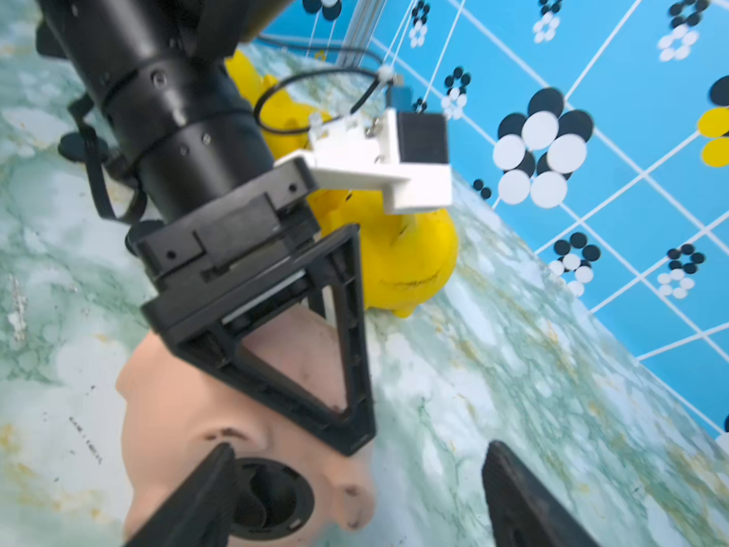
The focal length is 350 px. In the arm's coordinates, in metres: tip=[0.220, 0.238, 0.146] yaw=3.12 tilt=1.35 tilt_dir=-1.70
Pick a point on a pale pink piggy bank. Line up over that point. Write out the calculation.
Pale pink piggy bank: pixel (188, 413)
Going straight down, the gripper lands at: (278, 526)
Offset right in the picture ≈ -0.045 m
Offset up in the picture ≈ 0.021 m
Picture right, in the arm's axes = (cos(yaw), sin(yaw)) = (cos(3.12), sin(3.12)) = (-1.000, 0.022)
Picture up, in the arm's axes = (-sin(yaw), cos(yaw)) = (-0.022, -1.000)
Move = offset right · picture right + offset up · picture up = -0.045 · (-1.000, 0.022) + 0.021 · (-0.022, -1.000) = (0.045, -0.022) m
Target = tip + move = (0.220, 0.238) + (0.045, -0.022) = (0.265, 0.216) m
Distance to move = √(0.045² + (-0.022)²) = 0.050 m
Lined up already (within 0.02 m)? 0.050 ≥ 0.02, so no
